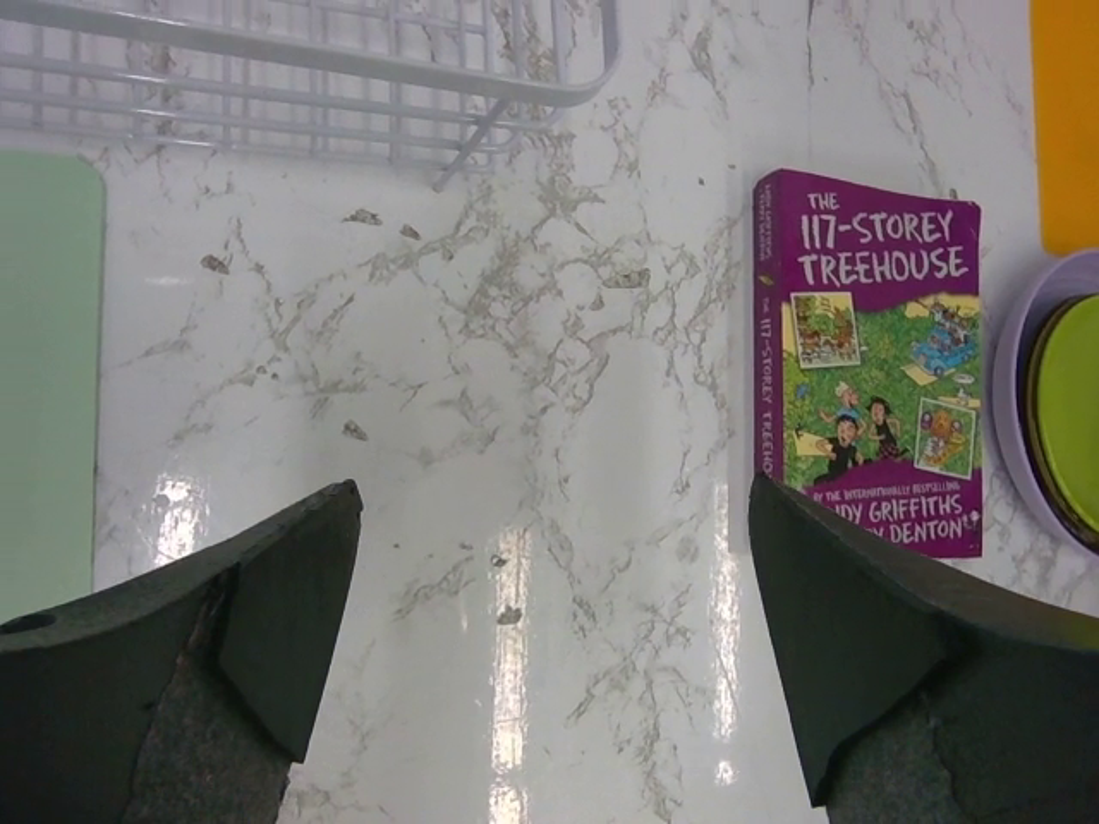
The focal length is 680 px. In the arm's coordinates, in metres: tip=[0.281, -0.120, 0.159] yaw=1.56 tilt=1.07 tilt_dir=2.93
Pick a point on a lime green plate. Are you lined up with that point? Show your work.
Lime green plate: at (1067, 373)
Going straight down, the gripper lands at: (435, 507)
Gap right in the picture ~ 0.360 m
Gap up in the picture ~ 0.078 m
Picture right, in the arm's axes = (cos(yaw), sin(yaw)) = (cos(1.56), sin(1.56)) = (0.011, 1.000)
Picture up, in the arm's axes = (-sin(yaw), cos(yaw)) = (-1.000, 0.011)
Move = gap right * picture right + gap up * picture up = 0.360 * (0.011, 1.000) + 0.078 * (-1.000, 0.011) = (-0.074, 0.361) m
New position = tip + move = (0.281, -0.120) + (-0.074, 0.361) = (0.207, 0.241) m
Distance to move = sqrt((-0.074)**2 + 0.361**2) = 0.369 m
Lined up (within 0.02 m)? 0.369 >= 0.02, so no
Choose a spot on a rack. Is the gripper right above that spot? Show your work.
Rack: at (430, 84)
Going straight down, the gripper lands at: (435, 507)
Gap right in the picture ~ -0.024 m
Gap up in the picture ~ 0.120 m
Picture right, in the arm's axes = (cos(yaw), sin(yaw)) = (cos(1.56), sin(1.56)) = (0.011, 1.000)
Picture up, in the arm's axes = (-sin(yaw), cos(yaw)) = (-1.000, 0.011)
Move = gap right * picture right + gap up * picture up = -0.024 * (0.011, 1.000) + 0.120 * (-1.000, 0.011) = (-0.120, -0.023) m
New position = tip + move = (0.281, -0.120) + (-0.120, -0.023) = (0.161, -0.143) m
Distance to move = sqrt((-0.120)**2 + (-0.023)**2) = 0.122 m
Lined up (within 0.02 m)? 0.122 >= 0.02, so no
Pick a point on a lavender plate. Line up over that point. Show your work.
Lavender plate: at (1070, 278)
Going straight down, the gripper lands at: (435, 507)
Gap right in the picture ~ 0.394 m
Gap up in the picture ~ 0.144 m
Picture right, in the arm's axes = (cos(yaw), sin(yaw)) = (cos(1.56), sin(1.56)) = (0.011, 1.000)
Picture up, in the arm's axes = (-sin(yaw), cos(yaw)) = (-1.000, 0.011)
Move = gap right * picture right + gap up * picture up = 0.394 * (0.011, 1.000) + 0.144 * (-1.000, 0.011) = (-0.140, 0.396) m
New position = tip + move = (0.281, -0.120) + (-0.140, 0.396) = (0.141, 0.276) m
Distance to move = sqrt((-0.140)**2 + 0.396**2) = 0.420 m
Lined up before the move (within 0.02 m)? 0.420 >= 0.02, so no
